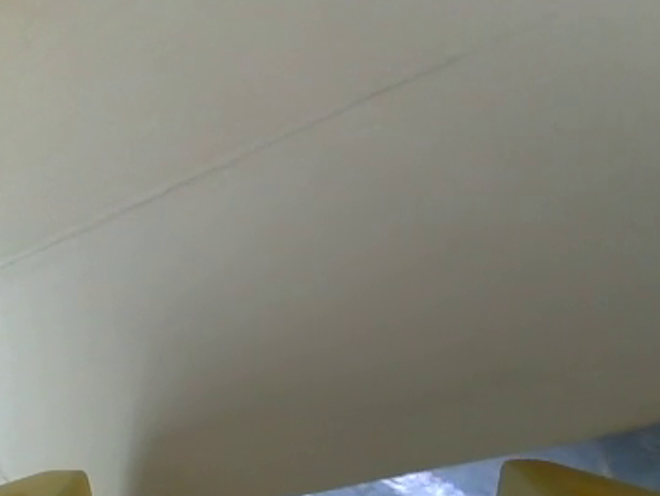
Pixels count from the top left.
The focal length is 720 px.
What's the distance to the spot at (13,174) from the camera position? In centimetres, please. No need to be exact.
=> 11 cm.
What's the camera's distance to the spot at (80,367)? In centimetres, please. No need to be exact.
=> 11 cm.
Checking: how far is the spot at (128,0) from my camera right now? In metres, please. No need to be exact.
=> 0.10 m.
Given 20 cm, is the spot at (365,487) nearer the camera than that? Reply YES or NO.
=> YES.
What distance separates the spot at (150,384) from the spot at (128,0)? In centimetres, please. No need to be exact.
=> 6 cm.
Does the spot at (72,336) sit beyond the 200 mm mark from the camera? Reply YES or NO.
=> NO.
